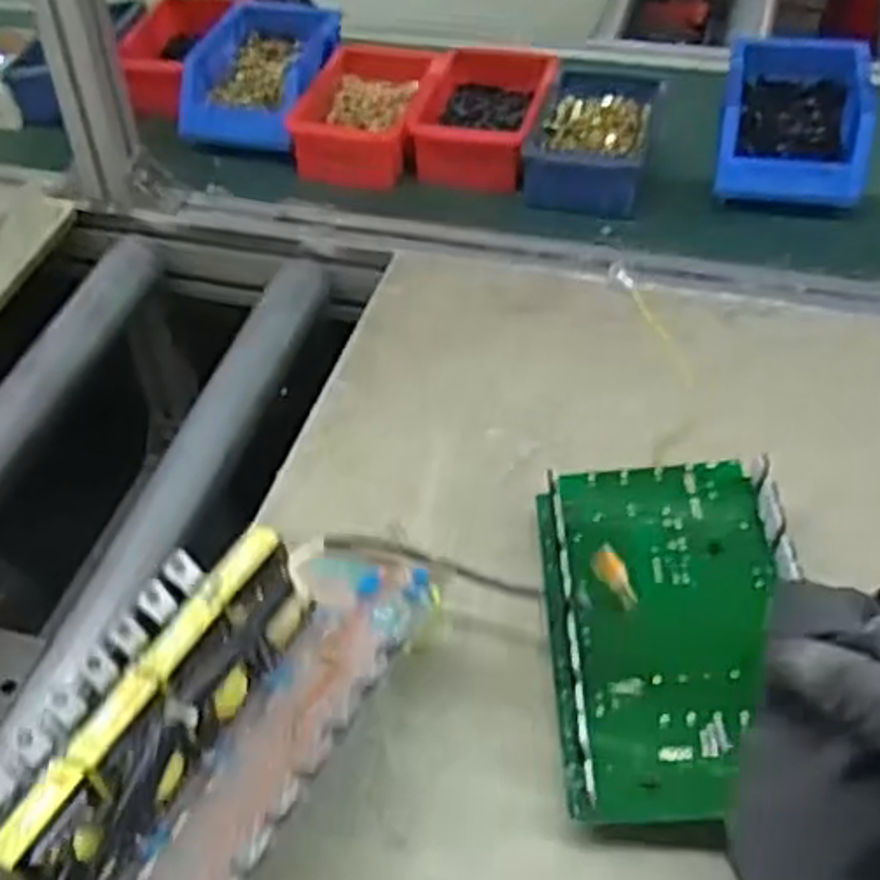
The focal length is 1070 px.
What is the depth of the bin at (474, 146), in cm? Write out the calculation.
Opposite edges: (417, 178), (557, 58)
True size ≈ 15.6 cm
Size in the image = √((557 - 417)² + (178 - 58)²) = 184 px
Distance from the camera = focal length · true size / size in the image = 1070 · 15.6 / 184 = 90.7 cm
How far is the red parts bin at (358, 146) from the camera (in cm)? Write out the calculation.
Opposite edges: (299, 176), (440, 55)
True size ≈ 16.0 cm
Size in the image = √((440 - 299)² + (176 - 55)²) = 186 px
Distance from the camera = focal length · true size / size in the image = 1070 · 16.0 / 186 = 92.0 cm
